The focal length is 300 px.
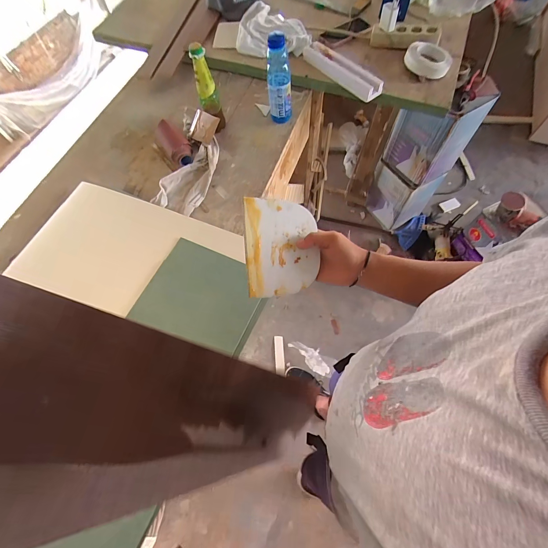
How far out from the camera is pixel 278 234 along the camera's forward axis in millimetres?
455

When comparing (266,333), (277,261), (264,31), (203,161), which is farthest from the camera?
(266,333)

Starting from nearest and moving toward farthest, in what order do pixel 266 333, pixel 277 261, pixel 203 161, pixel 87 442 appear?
pixel 87 442
pixel 277 261
pixel 203 161
pixel 266 333

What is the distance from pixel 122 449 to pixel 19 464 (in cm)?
12.6

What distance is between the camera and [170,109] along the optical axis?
3.338 feet

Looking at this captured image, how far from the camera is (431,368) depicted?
26.0 cm

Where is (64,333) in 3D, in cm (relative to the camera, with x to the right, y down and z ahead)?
(-21.3, 6.1, 30.3)

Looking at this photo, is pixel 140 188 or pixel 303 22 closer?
pixel 140 188

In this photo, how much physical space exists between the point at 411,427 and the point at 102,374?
32.9 centimetres

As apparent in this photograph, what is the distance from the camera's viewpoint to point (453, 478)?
0.183 metres

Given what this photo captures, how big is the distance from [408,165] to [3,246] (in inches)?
58.66

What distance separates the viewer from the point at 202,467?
0.549m

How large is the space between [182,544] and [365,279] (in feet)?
4.244

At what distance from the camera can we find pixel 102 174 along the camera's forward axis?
0.843 m

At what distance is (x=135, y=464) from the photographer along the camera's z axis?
1.329 feet

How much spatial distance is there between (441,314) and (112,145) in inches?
36.01

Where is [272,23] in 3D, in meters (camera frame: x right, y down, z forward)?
(-0.007, -0.863, 1.023)

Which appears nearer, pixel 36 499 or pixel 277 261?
pixel 36 499

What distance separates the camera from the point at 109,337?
34.3 centimetres

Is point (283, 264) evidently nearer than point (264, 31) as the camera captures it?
Yes

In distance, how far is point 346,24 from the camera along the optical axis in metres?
1.070

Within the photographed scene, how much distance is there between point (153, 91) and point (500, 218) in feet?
4.827

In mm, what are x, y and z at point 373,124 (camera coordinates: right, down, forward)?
(413, -621, 1235)
